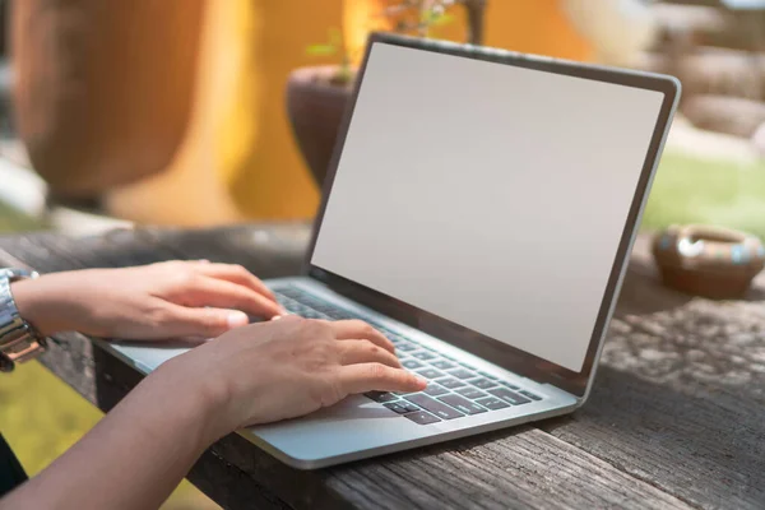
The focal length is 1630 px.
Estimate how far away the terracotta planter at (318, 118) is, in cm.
132.1
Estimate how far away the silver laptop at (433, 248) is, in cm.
103.1
